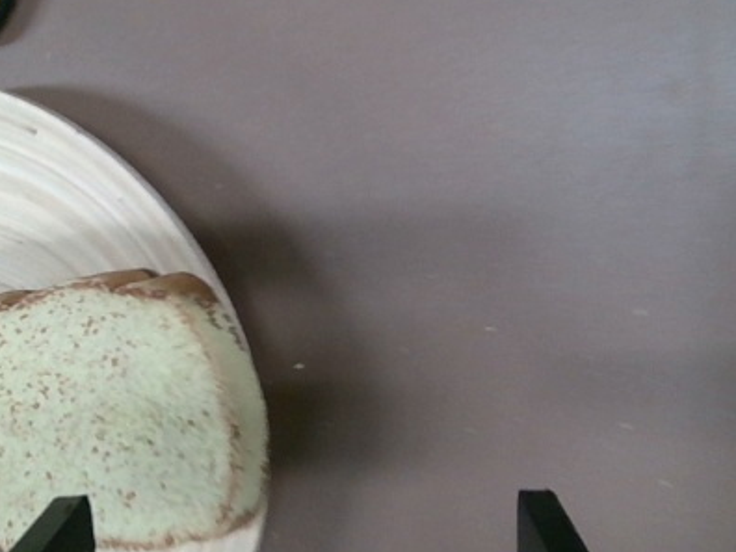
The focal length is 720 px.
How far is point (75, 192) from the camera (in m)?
0.298
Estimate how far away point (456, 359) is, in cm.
30.0
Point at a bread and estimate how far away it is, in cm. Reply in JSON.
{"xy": [112, 385], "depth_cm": 28.6}
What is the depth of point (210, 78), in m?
0.310
